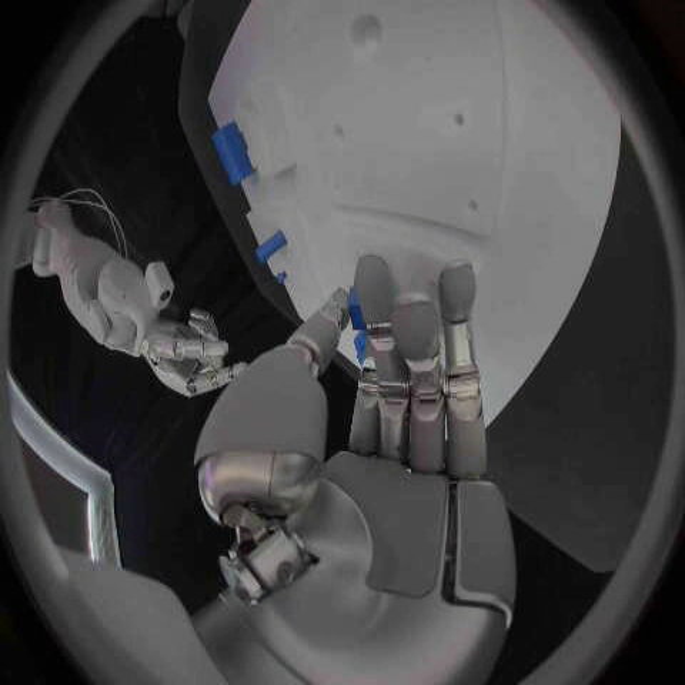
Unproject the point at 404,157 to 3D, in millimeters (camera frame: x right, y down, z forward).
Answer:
(29, -75, 80)

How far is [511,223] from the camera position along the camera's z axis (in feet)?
0.208

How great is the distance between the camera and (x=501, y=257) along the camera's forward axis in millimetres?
77

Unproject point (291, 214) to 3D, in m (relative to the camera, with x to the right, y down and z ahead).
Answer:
(-0.058, -0.110, 0.186)

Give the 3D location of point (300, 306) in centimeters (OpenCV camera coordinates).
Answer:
(-8.8, -5.8, 36.6)

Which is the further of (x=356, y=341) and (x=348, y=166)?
(x=356, y=341)

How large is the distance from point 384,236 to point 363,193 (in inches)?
1.09

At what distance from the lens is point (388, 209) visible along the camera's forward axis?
0.351ft

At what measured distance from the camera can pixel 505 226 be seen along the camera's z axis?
66mm

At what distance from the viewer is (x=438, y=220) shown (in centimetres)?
9.0

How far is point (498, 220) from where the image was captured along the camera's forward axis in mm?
67

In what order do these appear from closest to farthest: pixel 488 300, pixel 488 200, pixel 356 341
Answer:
pixel 488 200 → pixel 488 300 → pixel 356 341

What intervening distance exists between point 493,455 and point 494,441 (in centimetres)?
3.1

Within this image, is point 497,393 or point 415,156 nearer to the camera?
point 415,156

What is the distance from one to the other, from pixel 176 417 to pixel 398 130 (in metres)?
1.387

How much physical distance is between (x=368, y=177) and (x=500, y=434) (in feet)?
0.756

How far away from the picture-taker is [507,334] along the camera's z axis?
0.100m

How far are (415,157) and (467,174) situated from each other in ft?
0.085

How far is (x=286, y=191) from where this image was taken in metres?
0.168

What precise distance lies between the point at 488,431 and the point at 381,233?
0.204 meters

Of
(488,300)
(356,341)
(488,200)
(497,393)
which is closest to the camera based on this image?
(488,200)

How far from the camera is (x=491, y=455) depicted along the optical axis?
19.6 cm

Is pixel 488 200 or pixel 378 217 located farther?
pixel 378 217
